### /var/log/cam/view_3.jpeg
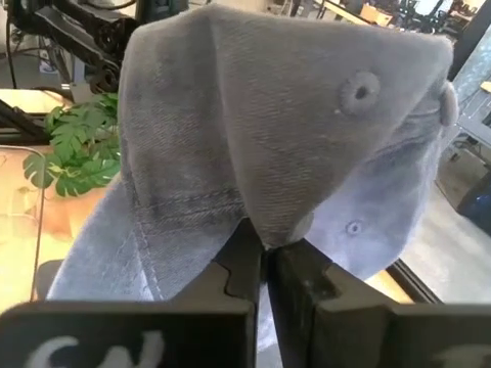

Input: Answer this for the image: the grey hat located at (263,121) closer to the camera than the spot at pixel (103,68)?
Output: yes
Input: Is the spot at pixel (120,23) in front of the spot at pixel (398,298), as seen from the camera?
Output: yes
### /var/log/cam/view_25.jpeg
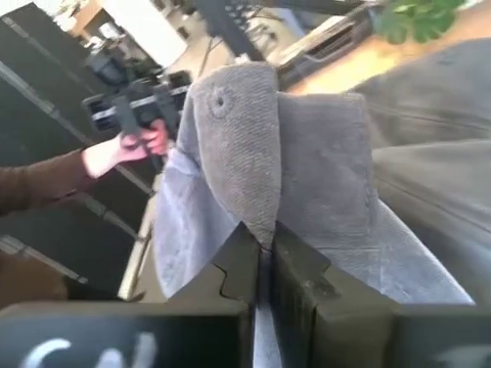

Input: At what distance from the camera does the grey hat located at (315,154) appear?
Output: 11.7 centimeters
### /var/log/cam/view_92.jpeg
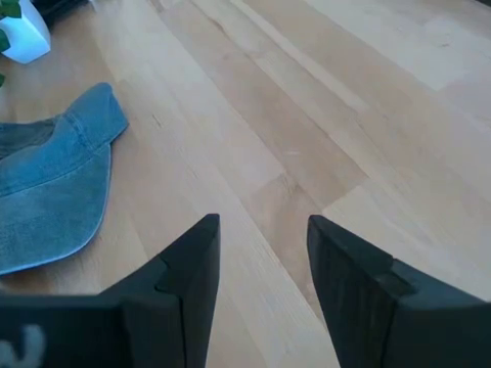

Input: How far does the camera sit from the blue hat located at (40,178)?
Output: 30.7 centimeters
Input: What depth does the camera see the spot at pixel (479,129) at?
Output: 26.7 centimeters
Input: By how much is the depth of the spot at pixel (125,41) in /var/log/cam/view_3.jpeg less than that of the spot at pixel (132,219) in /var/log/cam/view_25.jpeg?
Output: 223.9 centimeters
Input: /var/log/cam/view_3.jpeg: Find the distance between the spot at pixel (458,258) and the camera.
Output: 250.5 centimeters
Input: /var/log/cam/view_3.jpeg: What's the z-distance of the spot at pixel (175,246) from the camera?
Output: 11.4 centimeters
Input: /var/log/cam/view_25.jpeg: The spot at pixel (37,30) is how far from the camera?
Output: 289.2 centimeters
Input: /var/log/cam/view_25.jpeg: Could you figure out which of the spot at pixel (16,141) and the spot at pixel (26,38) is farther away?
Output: the spot at pixel (26,38)
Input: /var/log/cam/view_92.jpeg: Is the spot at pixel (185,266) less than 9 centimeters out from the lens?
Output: yes
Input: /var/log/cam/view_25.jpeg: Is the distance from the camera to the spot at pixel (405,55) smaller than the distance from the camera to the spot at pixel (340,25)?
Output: yes
